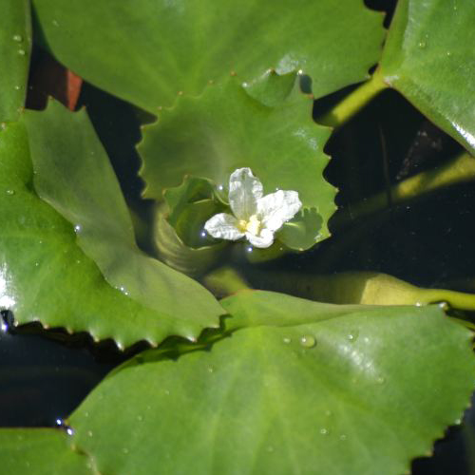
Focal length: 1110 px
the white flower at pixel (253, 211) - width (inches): 0.7
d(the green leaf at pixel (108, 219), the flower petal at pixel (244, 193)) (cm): 2.4
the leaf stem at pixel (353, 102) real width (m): 0.004
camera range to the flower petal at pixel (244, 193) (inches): 7.5
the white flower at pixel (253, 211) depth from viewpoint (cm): 19.4
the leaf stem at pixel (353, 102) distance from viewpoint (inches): 8.6
